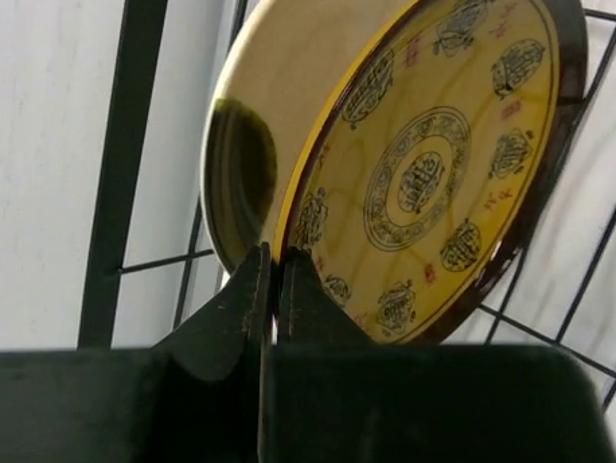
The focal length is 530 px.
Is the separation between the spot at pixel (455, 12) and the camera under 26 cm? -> Yes
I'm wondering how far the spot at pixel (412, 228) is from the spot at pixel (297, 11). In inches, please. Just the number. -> 3.4
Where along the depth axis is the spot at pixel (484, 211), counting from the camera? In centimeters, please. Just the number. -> 20.9
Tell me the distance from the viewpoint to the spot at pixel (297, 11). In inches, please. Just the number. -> 5.7
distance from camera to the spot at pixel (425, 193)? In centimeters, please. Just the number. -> 18.7
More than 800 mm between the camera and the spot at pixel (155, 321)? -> No
